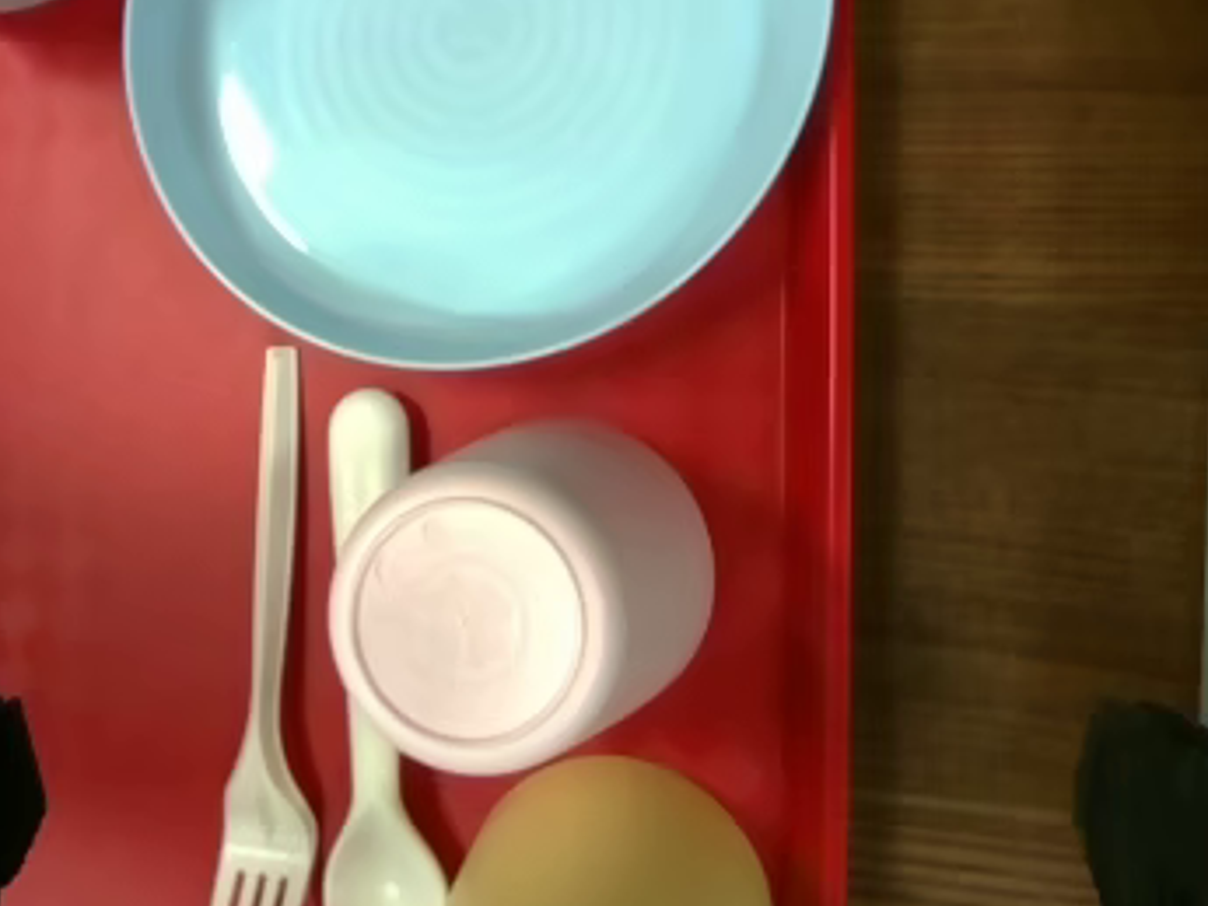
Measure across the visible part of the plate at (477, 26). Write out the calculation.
Real span ~ 18.4 cm
Opposite edges: (127, 36), (828, 36)
Span in the image = 828 - 127 = 701 px
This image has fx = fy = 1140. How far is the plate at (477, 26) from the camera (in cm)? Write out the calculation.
Depth = focal length * real span / span in the image = 1140 * 18.4 / 701 = 29.9 cm
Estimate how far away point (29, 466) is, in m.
0.327
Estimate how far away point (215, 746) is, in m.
0.306
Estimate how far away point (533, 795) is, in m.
0.272
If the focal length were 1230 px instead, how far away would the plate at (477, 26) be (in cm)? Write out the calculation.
Depth = focal length * real span / span in the image = 1230 * 18.4 / 701 = 32.3 cm
